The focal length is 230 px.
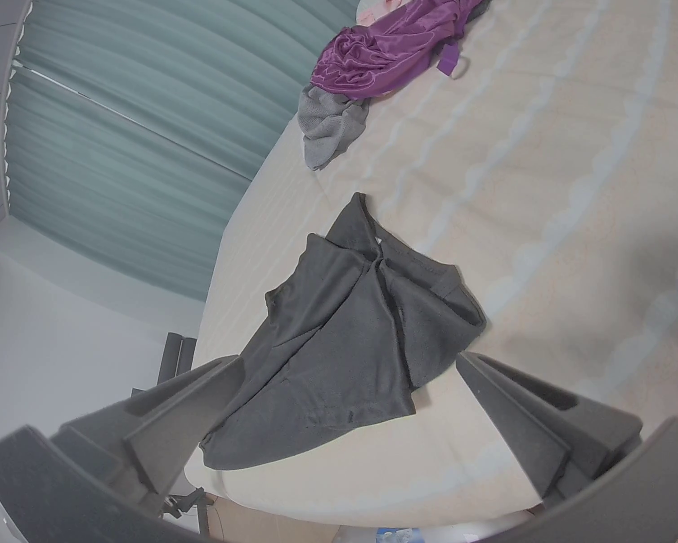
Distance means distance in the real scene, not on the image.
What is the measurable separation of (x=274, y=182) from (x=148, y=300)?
2.36 meters

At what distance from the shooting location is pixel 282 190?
588 millimetres

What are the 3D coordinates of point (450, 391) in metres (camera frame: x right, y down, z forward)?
(0.070, 0.078, 0.133)

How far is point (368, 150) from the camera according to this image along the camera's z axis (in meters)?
0.31

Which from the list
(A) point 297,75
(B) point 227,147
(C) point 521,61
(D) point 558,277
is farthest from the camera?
(B) point 227,147

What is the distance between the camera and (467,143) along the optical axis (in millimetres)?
175

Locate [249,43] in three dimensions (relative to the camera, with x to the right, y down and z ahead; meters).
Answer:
(-0.568, -1.365, 0.970)

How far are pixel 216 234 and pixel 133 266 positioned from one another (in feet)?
3.60

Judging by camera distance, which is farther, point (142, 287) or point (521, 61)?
point (142, 287)

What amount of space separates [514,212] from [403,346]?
123mm

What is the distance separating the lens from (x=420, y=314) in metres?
0.16

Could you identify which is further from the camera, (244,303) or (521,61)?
(244,303)

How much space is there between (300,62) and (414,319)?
5.509 ft

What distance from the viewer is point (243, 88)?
46.06 inches

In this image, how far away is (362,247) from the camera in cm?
24.1

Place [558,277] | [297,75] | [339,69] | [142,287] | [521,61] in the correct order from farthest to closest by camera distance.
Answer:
[142,287] → [297,75] → [339,69] → [521,61] → [558,277]

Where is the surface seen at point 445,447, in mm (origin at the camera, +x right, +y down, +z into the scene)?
(65, 112, 121)

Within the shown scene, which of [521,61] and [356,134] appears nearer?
[521,61]

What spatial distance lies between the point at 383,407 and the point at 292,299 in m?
0.21

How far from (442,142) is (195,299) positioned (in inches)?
120.84

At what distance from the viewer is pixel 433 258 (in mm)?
179

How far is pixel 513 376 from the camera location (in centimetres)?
6.2

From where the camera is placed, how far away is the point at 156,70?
914 millimetres
